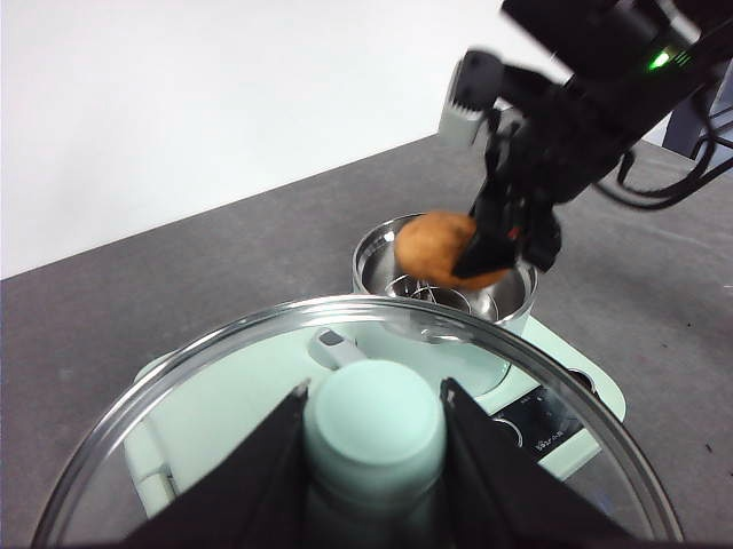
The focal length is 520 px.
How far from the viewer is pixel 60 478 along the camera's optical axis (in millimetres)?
135

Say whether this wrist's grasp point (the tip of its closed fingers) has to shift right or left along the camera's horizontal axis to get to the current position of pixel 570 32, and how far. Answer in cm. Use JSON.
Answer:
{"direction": "right", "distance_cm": 10.2}

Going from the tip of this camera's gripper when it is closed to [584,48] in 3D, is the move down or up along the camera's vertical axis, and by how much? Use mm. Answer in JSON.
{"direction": "up", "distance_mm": 150}

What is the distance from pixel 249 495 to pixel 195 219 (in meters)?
0.709

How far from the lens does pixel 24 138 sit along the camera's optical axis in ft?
1.865

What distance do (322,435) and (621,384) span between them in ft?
1.653

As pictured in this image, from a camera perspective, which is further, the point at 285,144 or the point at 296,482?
the point at 285,144

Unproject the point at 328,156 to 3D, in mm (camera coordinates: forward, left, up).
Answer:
(836, 76, 191)

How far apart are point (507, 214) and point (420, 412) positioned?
29.0cm

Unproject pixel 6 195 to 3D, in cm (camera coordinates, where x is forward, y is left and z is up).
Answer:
(58.8, 41.6, 9.0)

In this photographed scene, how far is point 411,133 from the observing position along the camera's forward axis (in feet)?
3.020

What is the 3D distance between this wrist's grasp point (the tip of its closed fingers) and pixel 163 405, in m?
0.073

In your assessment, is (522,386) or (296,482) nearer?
(296,482)

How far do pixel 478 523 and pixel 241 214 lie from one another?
2.336 ft

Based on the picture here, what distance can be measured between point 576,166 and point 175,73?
50.2 cm

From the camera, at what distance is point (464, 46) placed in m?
0.884

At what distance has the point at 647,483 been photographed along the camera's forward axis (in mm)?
135

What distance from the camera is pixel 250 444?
0.091m

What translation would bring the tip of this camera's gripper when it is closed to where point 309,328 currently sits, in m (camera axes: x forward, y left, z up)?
(0.064, 0.025, 0.010)

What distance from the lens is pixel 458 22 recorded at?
0.850 metres

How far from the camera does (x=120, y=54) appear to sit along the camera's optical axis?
582 mm

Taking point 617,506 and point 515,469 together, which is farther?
point 617,506

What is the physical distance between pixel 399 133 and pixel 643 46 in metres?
0.650

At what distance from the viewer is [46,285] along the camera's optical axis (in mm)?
625

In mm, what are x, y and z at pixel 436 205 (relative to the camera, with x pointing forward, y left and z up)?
(772, -92, 104)

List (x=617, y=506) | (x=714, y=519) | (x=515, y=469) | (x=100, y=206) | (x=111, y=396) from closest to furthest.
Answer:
(x=515, y=469)
(x=617, y=506)
(x=714, y=519)
(x=111, y=396)
(x=100, y=206)

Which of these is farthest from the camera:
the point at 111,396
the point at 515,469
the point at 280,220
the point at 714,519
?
the point at 280,220
